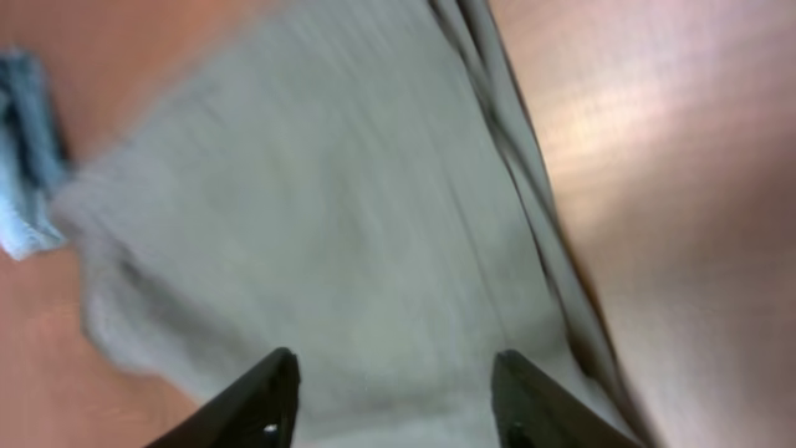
Tell the distance of the fingers tips to the grey cloth at [314, 215]. A rough figure will do. Don't use digits.
=> One hundred seventy-five millimetres.
